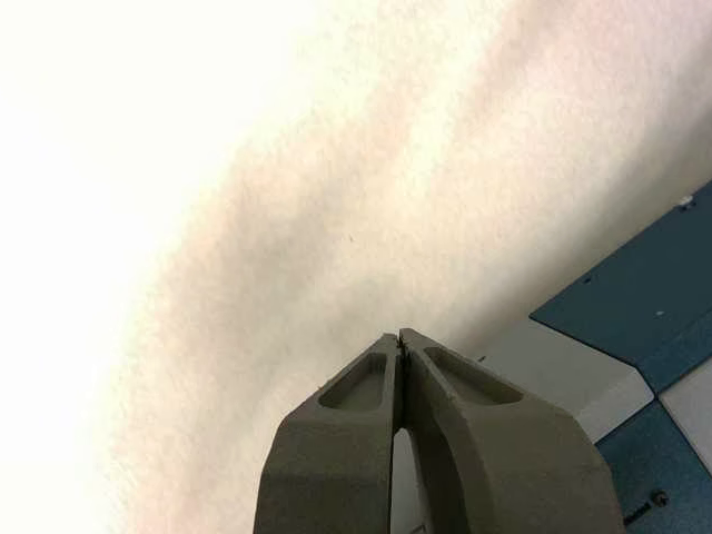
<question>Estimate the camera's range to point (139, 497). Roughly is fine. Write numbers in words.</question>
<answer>Nineteen centimetres.</answer>
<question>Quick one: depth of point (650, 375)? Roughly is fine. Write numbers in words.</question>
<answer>Eleven centimetres.</answer>
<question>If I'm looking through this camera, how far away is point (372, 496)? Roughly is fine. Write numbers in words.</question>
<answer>Seven centimetres.</answer>
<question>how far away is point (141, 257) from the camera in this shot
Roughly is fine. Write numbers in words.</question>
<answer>Eighteen centimetres.</answer>
